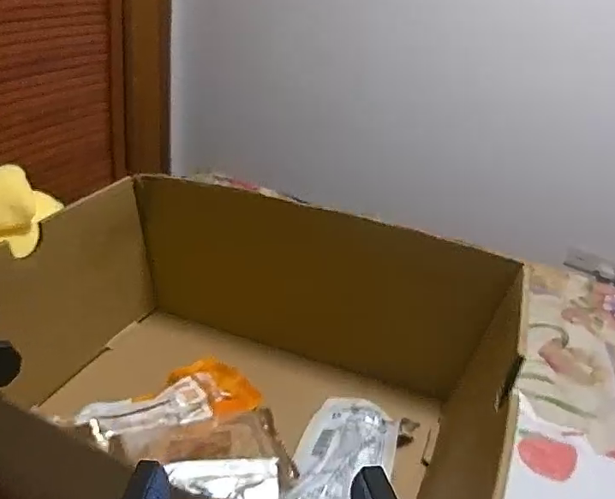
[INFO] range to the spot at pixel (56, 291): 0.34 metres.
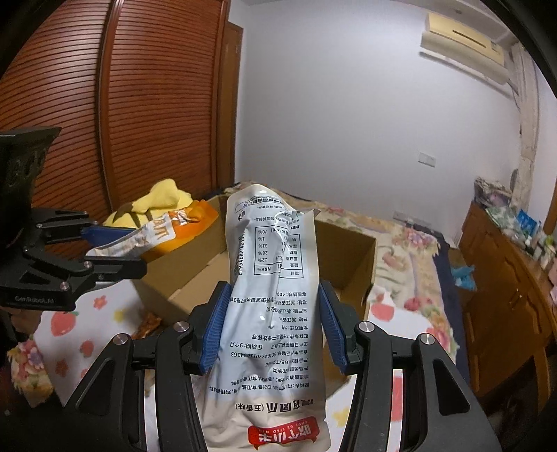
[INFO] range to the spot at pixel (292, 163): 2.12 metres.
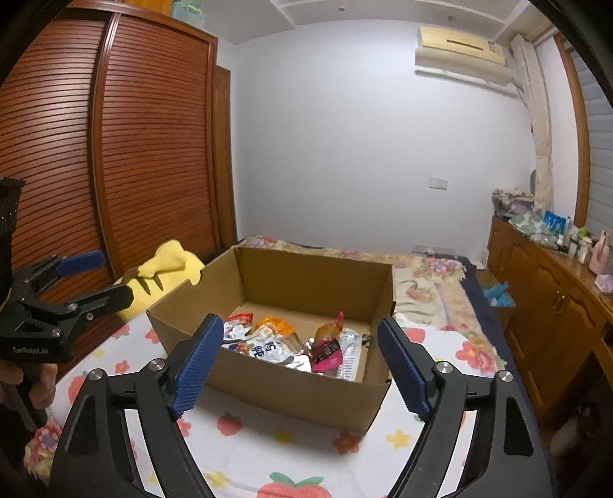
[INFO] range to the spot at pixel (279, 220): 2.36 metres.
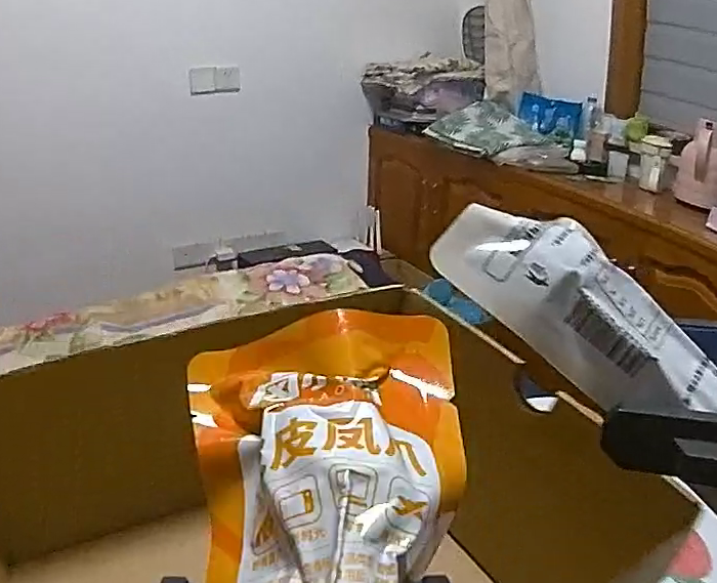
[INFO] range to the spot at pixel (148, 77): 1.85 metres.
